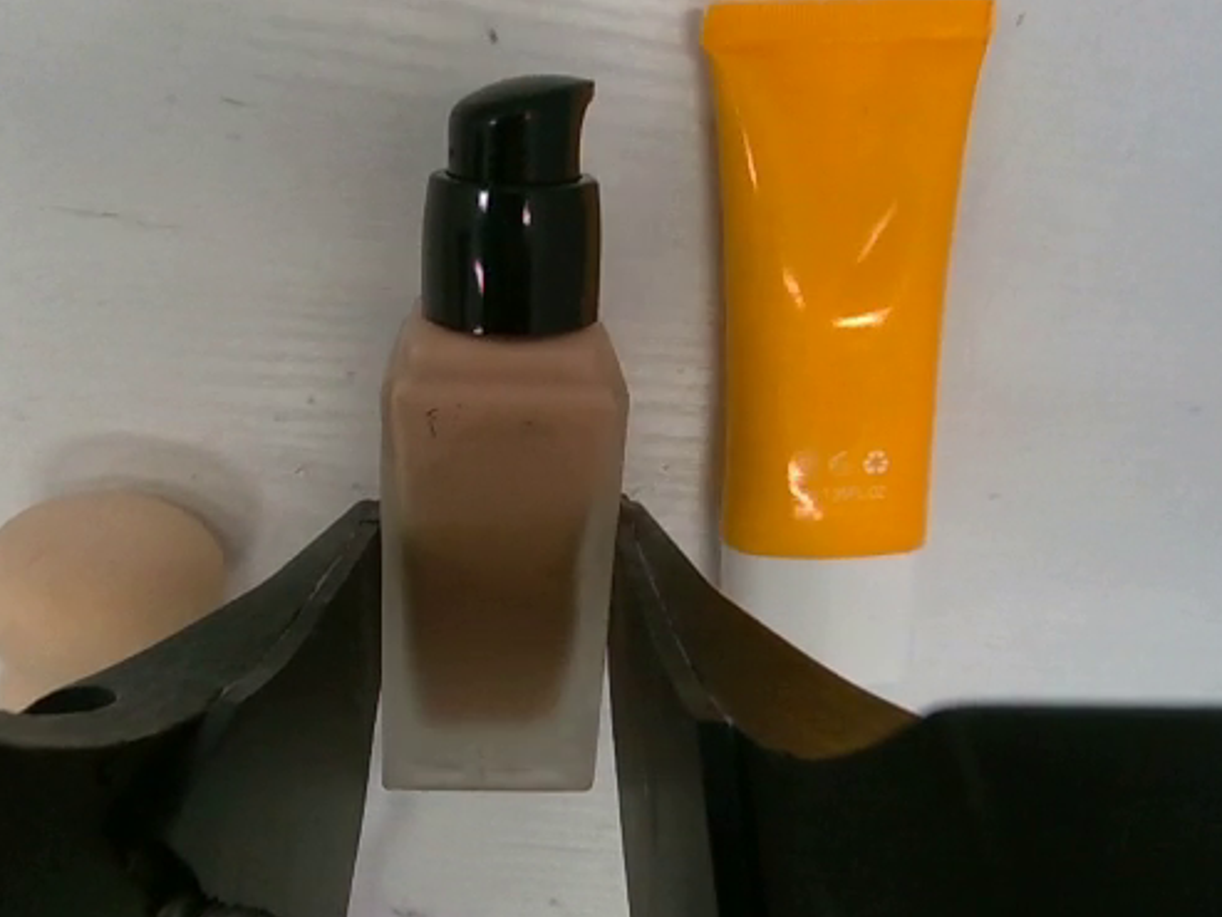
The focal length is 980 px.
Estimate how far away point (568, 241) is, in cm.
12.4
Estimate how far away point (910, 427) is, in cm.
15.9
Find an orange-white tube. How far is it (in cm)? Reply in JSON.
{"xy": [846, 92], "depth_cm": 14.8}
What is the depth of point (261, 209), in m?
0.16
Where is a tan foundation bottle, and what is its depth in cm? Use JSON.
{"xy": [504, 400], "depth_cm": 12.1}
